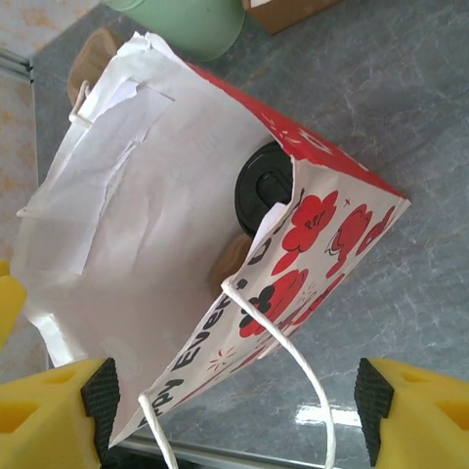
Operator: Given the black lid near (264, 185), is the paper bag near (129, 222) left or right of it in the image?
Robot: Left.
Operator: Picture the gripper moving 470 millimeters forward the way it points: would its fingertips end up short of the black lid near (264, 185)?
Robot: No.
